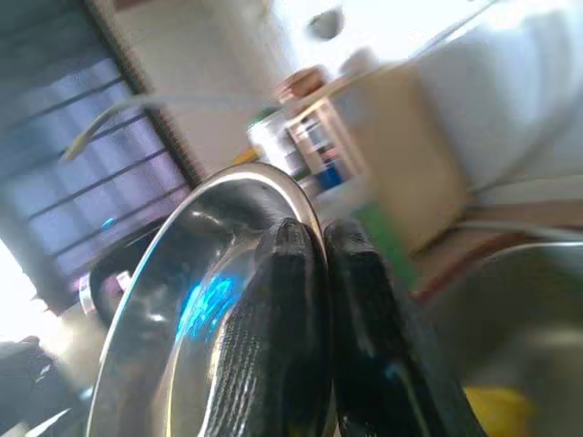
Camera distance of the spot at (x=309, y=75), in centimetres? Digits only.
67.1
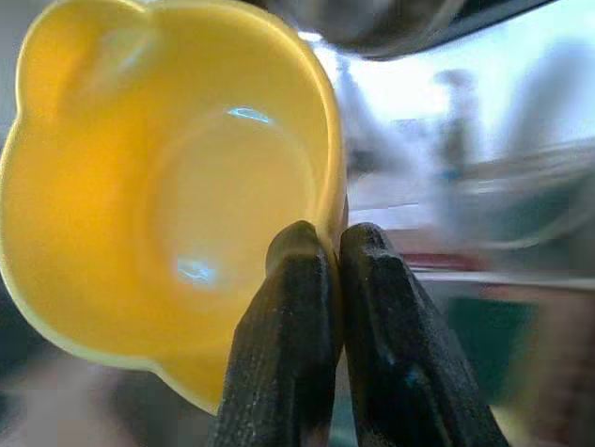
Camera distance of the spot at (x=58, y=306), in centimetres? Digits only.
12.2
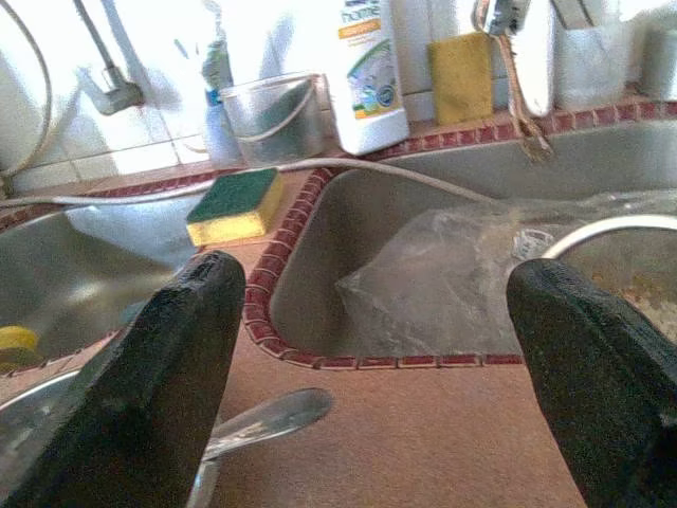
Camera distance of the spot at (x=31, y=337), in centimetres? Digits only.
50.3
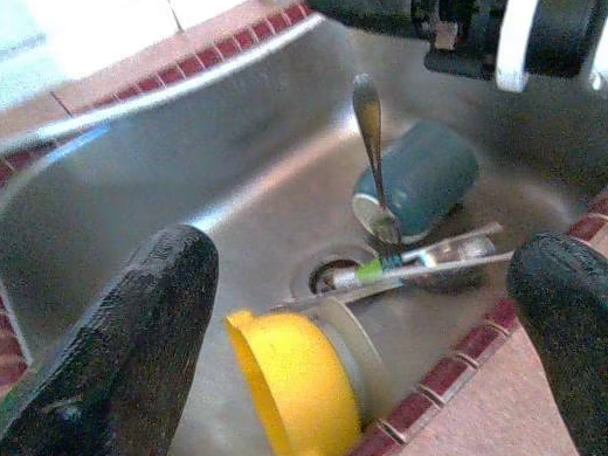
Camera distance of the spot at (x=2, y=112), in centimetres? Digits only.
39.1
